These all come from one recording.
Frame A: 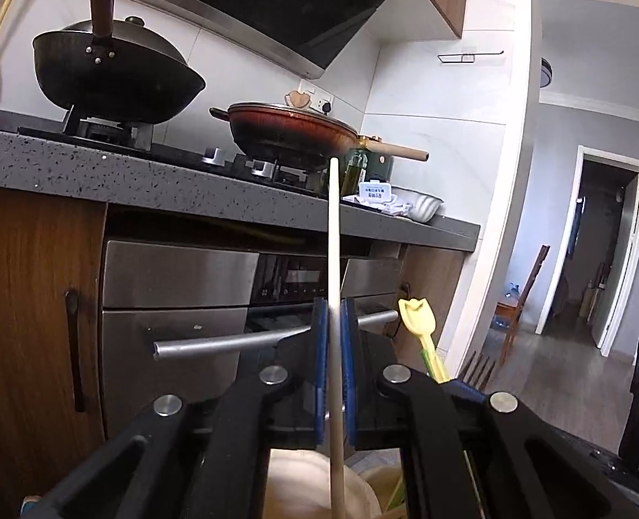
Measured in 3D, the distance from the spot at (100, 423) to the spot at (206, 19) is nine hundred thirty millimetres.
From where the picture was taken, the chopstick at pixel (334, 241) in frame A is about one hundred forty-six millimetres away.
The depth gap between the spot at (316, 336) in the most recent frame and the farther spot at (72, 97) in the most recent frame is two hundred seventy-eight millimetres.
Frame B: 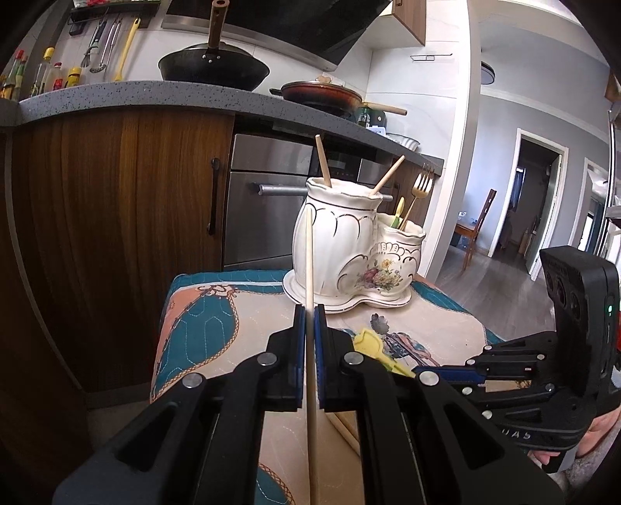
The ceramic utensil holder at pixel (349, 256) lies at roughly two hundred thirty-eight millimetres from the camera.
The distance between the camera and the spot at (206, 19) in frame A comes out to seven hundred eight millimetres.
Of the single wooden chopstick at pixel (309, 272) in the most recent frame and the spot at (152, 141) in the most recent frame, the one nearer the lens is the single wooden chopstick at pixel (309, 272) in the most recent frame.
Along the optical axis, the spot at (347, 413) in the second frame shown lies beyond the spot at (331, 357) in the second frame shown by eighty-four millimetres.
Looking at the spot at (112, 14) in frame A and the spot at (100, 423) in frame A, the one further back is the spot at (100, 423) in frame A.
